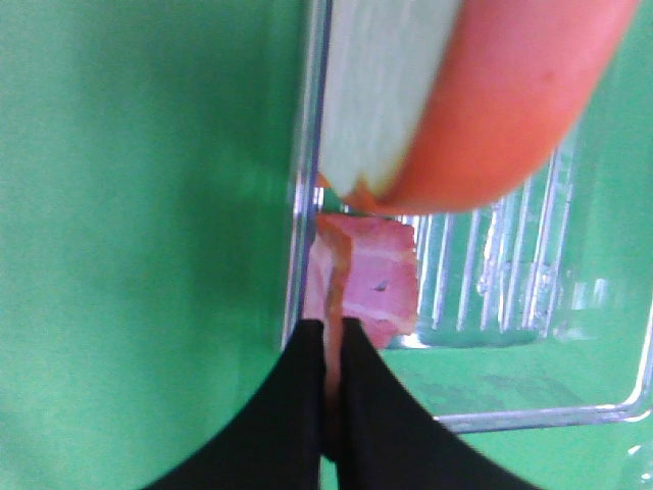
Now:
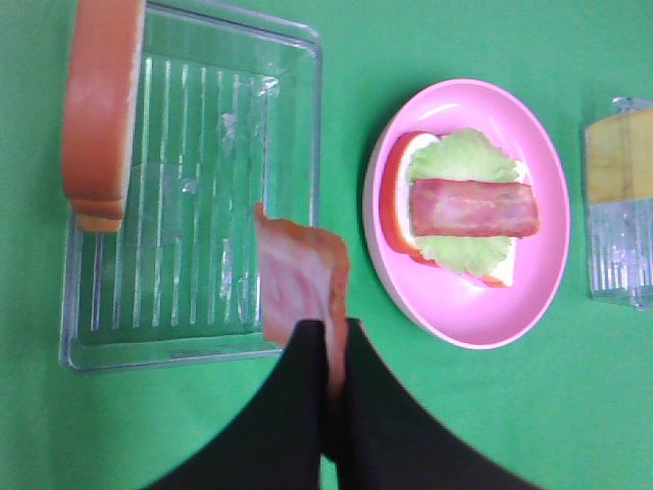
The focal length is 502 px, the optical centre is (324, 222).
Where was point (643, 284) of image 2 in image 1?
out of view
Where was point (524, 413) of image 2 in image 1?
out of view
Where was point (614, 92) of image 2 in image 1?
out of view
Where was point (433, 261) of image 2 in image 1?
out of view
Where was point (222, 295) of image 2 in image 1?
[480, 288]
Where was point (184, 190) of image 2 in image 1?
hidden
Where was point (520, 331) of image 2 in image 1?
out of view
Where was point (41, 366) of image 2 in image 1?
[235, 377]
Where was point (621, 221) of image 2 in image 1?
out of view
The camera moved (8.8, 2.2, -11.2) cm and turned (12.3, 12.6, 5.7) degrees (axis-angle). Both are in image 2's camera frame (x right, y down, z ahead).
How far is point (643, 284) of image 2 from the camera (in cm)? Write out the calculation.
In image 1: out of view, so can't triangulate
Depth: about 53.0 cm
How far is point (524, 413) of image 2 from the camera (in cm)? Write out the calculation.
In image 1: out of view, so can't triangulate
Depth: about 44.4 cm
